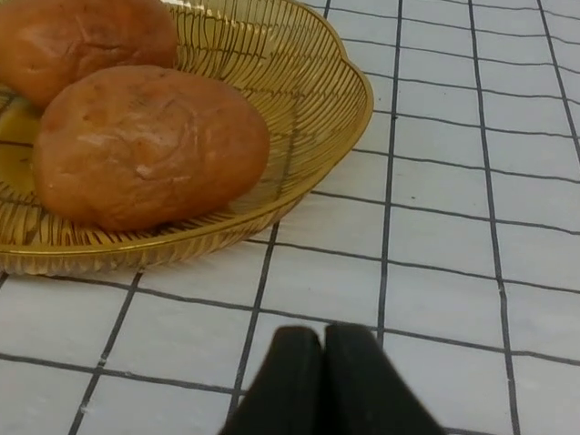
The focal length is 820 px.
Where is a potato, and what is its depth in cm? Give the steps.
Location: (151, 155)
Endpoints: (34, 153), (269, 140)
Span in pixels = sqrt((269 - 34)^2 + (153 - 140)^2) = 235 px
True span ≈ 9.3 cm
Distance from the camera = focal length * true span / span in pixels = 820 * 9.3 / 235 = 32.5 cm
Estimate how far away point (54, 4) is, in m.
0.387
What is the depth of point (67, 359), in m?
0.295
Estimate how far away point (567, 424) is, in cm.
29.2
